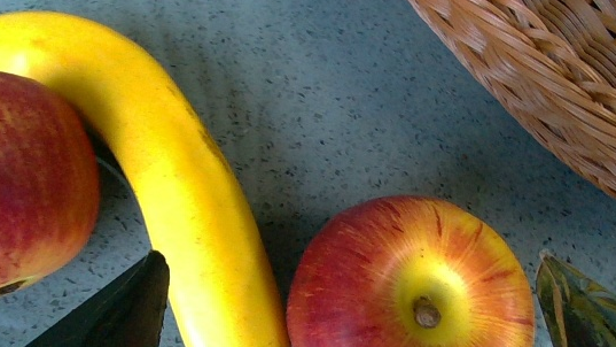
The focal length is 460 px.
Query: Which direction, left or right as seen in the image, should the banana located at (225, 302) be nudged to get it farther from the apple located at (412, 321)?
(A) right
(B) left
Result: B
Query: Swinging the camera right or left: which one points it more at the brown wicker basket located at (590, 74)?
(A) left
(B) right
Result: B
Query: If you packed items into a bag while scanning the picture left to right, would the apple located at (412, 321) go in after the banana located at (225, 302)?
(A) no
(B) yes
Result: B
